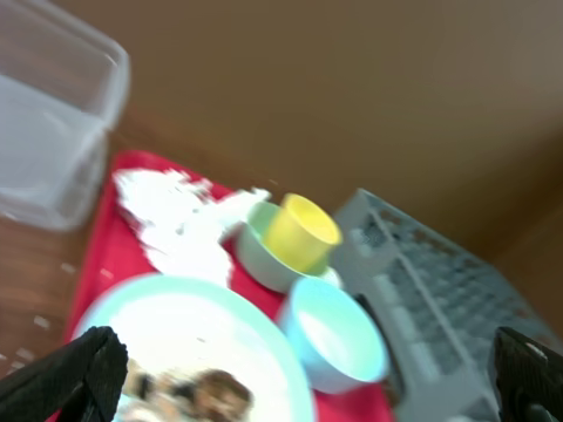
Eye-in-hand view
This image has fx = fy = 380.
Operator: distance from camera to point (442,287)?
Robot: Approximately 66.6 cm.
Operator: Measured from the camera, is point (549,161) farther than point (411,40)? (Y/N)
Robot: Y.
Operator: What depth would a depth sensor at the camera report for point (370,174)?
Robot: Approximately 75.3 cm.
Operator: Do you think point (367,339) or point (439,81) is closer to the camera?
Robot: Point (367,339).
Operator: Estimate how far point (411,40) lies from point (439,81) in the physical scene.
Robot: Approximately 10.1 cm.
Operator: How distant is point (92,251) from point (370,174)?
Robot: Approximately 56.5 cm.
